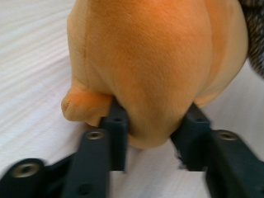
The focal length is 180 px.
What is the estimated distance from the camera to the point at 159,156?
143mm

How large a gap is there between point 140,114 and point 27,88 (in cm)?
11.5

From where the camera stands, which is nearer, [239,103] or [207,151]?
[207,151]

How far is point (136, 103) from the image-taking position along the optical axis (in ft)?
0.26

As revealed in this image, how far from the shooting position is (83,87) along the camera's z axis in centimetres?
10.2

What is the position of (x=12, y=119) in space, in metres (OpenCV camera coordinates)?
(-0.088, 0.015, 0.132)

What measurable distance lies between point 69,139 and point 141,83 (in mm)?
85

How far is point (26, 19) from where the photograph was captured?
201 mm

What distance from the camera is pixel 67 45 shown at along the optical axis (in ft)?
0.63

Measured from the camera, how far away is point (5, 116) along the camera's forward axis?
0.432 feet

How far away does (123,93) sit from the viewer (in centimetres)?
8.1

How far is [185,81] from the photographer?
73 mm

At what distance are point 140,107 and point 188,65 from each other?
27mm

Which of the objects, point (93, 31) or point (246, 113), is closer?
point (93, 31)

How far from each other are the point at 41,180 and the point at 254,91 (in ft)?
0.85

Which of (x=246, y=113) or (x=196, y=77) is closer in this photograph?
(x=196, y=77)

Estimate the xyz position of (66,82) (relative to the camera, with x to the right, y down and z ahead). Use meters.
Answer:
(-0.060, -0.015, 0.164)
